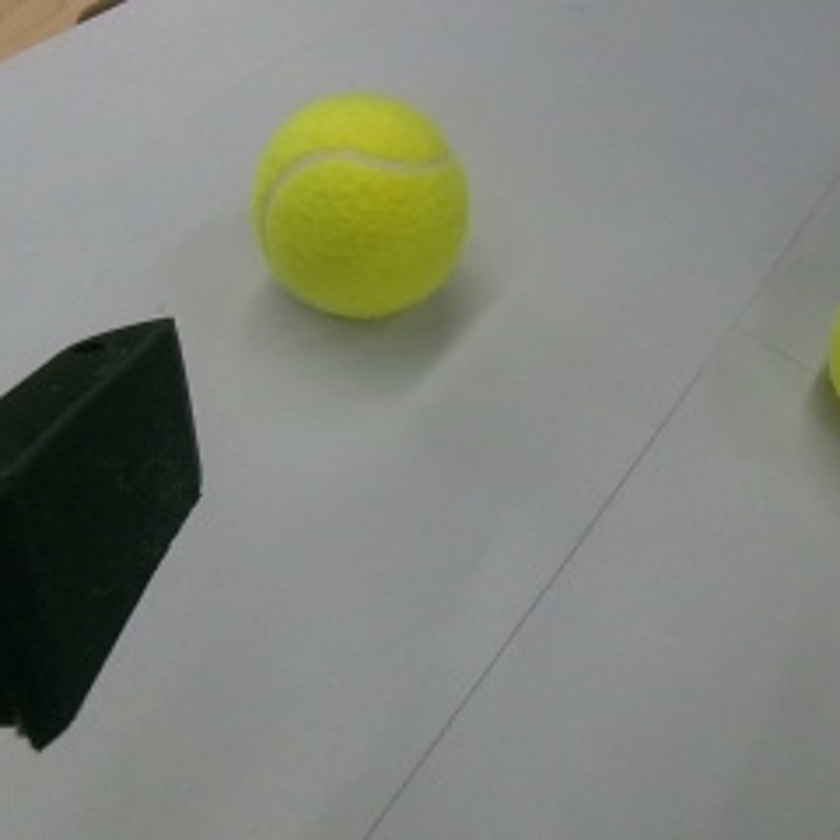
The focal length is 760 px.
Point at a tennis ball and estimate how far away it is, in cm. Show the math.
Location: (358, 180)
Edges: (360, 96), (360, 316)
Size in pixels = 316 - 96 = 220 px
Actual size ≈ 6.2 cm
Depth = focal length * actual size / size in pixels = 760 * 6.2 / 220 = 21.4 cm
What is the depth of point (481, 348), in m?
0.255
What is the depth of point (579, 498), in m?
0.229
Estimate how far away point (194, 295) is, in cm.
25.5
